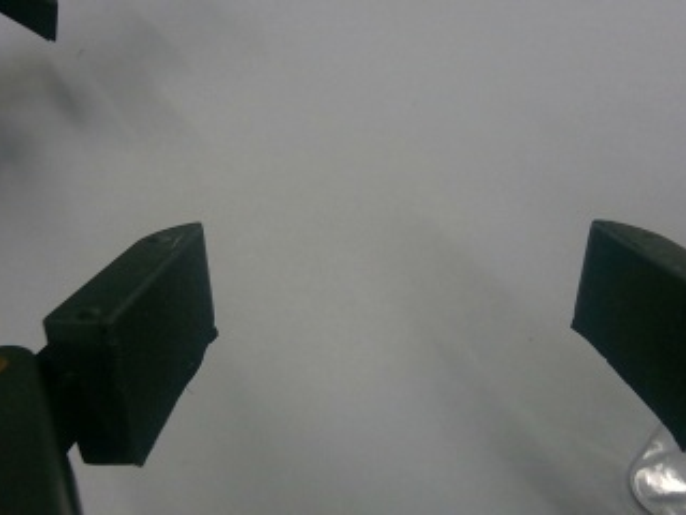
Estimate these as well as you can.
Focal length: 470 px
which one closer to camera, point (269, 408) or point (363, 226)? point (269, 408)
Q: distance between point (541, 385) and point (269, 408) (cm)? A rough figure will do. 10
What's the z-distance of point (63, 252) from the camera (cm)? A rough figure will do. 26
In this image, is point (376, 340) over 10cm away from the camera? Answer yes or no. yes
